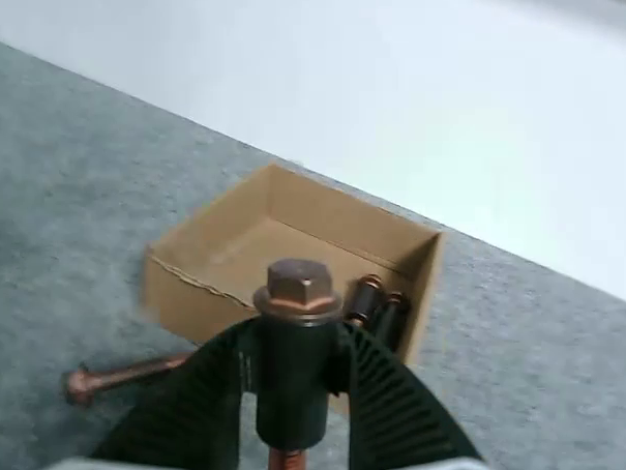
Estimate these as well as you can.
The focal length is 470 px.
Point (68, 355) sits 242 mm from the camera.
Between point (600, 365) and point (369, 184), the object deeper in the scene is point (369, 184).
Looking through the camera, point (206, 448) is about 80 mm away.
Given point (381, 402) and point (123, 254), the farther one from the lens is point (123, 254).
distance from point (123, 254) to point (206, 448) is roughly 261 mm
